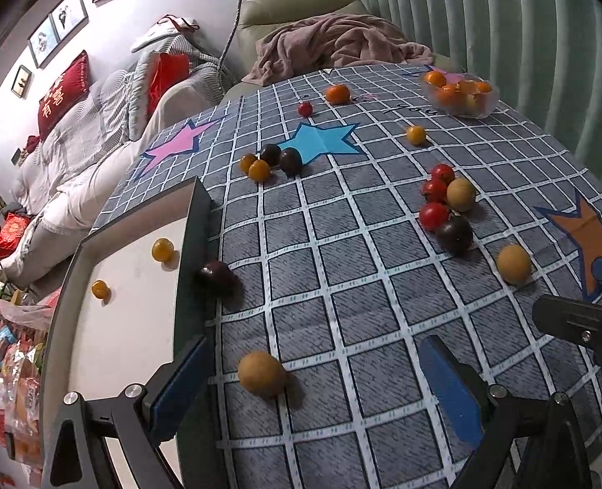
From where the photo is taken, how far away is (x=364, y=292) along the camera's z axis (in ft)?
0.506

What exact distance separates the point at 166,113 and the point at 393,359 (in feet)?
3.390

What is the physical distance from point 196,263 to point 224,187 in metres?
0.120

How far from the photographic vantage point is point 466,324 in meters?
0.122

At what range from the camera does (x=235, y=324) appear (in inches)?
6.46

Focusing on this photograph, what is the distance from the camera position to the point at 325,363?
0.132 metres

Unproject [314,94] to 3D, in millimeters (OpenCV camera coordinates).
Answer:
(22, -288, 430)

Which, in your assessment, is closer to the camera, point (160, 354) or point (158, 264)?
point (160, 354)

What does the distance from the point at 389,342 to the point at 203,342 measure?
0.098 meters

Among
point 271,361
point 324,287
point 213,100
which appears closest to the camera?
point 271,361

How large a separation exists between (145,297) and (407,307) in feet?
0.699

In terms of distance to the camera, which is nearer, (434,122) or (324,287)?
(324,287)

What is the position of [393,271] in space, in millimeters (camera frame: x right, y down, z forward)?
(60, 17, 158)

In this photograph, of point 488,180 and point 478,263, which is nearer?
point 478,263

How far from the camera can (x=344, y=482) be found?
3.36 inches

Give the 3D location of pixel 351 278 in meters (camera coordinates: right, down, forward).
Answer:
(0.033, 0.022, 0.164)

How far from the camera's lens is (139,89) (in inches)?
33.12

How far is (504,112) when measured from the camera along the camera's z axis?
0.904 feet

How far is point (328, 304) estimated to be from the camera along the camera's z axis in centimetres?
15.6

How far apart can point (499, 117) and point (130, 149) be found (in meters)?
1.279

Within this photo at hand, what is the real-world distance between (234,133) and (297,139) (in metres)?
0.137

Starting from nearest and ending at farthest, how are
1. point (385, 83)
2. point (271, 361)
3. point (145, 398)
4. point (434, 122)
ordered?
point (145, 398) < point (271, 361) < point (434, 122) < point (385, 83)

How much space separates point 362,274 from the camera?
0.538 feet
